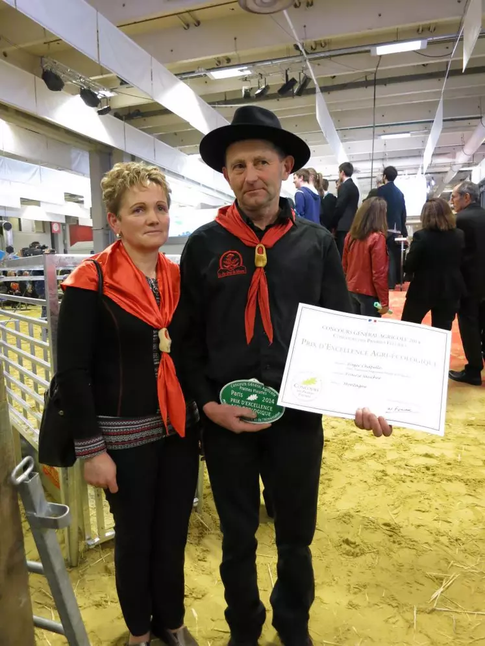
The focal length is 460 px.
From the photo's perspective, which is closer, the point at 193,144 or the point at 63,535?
the point at 63,535

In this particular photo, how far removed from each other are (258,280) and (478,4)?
12.4 ft

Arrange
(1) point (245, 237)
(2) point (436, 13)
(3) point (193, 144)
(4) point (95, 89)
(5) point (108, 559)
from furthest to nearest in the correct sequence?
1. (3) point (193, 144)
2. (4) point (95, 89)
3. (2) point (436, 13)
4. (5) point (108, 559)
5. (1) point (245, 237)

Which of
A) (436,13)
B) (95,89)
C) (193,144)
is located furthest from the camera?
(193,144)

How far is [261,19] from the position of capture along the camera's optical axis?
5.43m

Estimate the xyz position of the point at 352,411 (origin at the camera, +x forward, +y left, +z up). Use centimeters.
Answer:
(116, -28, -23)

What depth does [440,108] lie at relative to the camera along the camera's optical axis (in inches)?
272

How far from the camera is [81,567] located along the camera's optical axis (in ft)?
6.50

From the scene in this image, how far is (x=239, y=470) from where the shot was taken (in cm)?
133

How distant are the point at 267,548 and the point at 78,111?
22.9ft

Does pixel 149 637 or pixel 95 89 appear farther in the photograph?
pixel 95 89

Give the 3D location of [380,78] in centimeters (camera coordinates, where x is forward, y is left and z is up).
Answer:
(759, -230, 406)

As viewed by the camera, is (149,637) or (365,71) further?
(365,71)

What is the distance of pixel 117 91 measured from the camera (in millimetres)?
6613

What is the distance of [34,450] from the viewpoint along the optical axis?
285 cm

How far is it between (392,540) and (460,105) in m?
9.39

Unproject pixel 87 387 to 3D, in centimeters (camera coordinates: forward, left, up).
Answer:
(124, 42, -18)

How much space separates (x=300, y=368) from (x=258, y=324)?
0.60ft

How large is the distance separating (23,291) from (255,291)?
11.8m

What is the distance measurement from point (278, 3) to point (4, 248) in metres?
14.4

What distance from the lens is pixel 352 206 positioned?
180 inches

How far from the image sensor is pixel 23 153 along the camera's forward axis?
8539mm

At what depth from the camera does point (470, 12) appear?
3732mm
